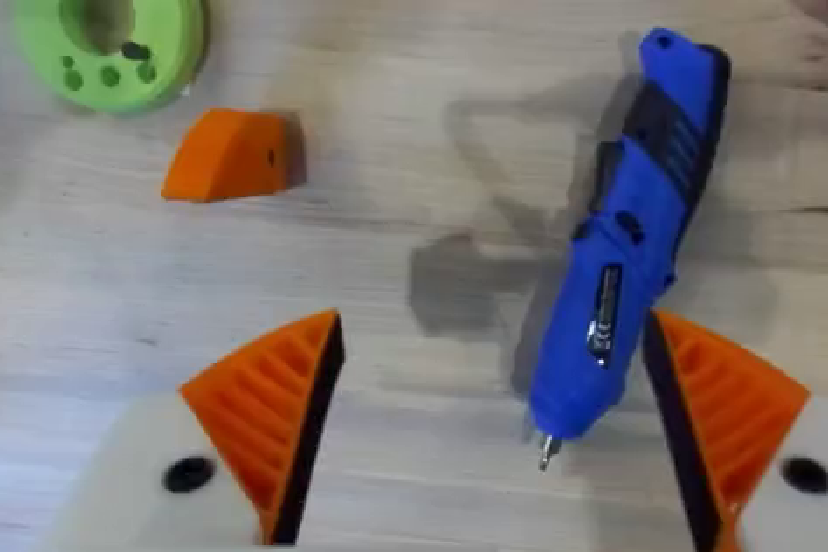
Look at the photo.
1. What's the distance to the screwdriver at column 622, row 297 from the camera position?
30.5 centimeters
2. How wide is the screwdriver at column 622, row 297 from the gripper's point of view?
5.1 centimeters
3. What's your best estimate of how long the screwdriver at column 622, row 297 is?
19.9 centimeters
